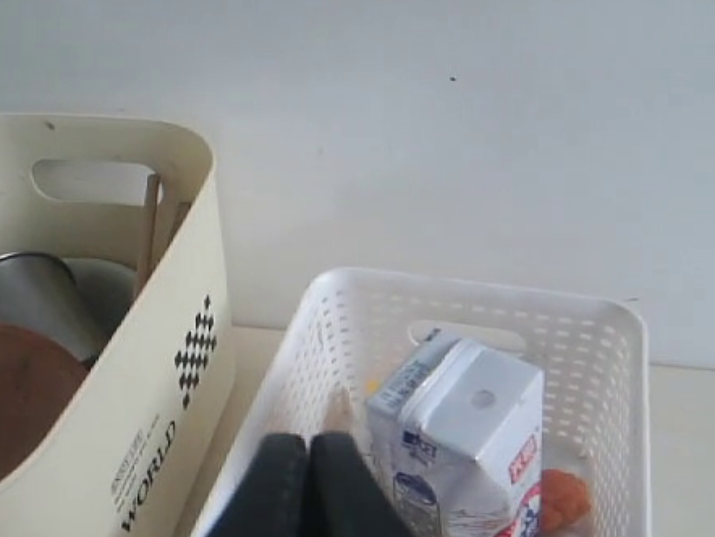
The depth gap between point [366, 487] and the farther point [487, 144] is 27.8 cm.
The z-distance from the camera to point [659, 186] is 37.3 cm.
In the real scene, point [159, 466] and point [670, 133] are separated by 26.1 cm, point to point.
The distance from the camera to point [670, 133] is 35.4 cm.
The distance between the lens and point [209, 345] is 38.2 cm.
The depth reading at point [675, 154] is 36.0 cm.
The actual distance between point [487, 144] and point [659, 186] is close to 7.8 cm.
